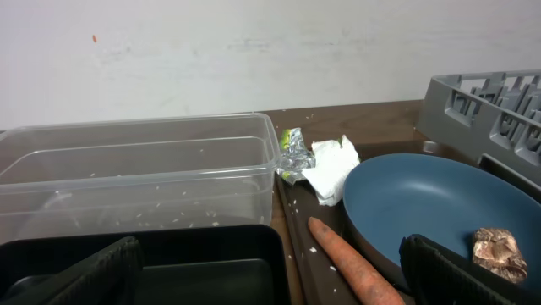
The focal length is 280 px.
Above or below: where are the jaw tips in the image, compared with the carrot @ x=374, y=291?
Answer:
The jaw tips appear above the carrot @ x=374, y=291 in the image.
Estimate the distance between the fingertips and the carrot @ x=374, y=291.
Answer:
I estimate 173 millimeters.
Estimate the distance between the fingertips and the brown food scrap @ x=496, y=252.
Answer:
I estimate 281 millimeters.
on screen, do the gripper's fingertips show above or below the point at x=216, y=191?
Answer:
In the shot, the gripper's fingertips are below the point at x=216, y=191.
